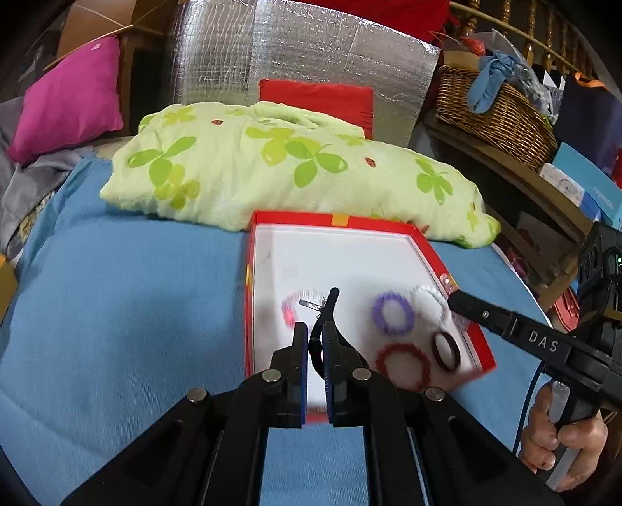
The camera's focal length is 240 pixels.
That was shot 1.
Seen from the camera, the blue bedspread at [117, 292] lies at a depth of 20.8 centimetres.
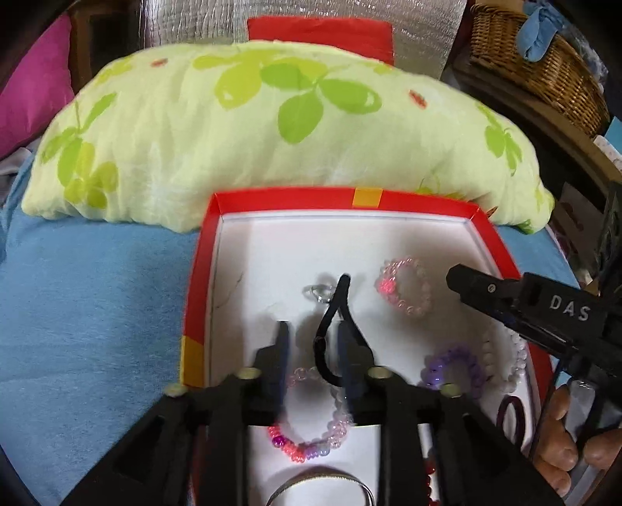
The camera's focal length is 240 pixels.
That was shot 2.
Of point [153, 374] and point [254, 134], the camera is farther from point [254, 134].
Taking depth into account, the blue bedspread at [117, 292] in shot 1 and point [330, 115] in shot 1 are 78.6 centimetres apart.
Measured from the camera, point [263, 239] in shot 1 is 31.5 centimetres away.
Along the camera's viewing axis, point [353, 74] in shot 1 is 66.3 centimetres out.
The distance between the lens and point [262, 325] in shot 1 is 22.3 centimetres.
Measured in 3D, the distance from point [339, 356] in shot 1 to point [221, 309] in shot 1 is 17.6 centimetres.
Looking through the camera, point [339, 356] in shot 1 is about 8.8 centimetres away.
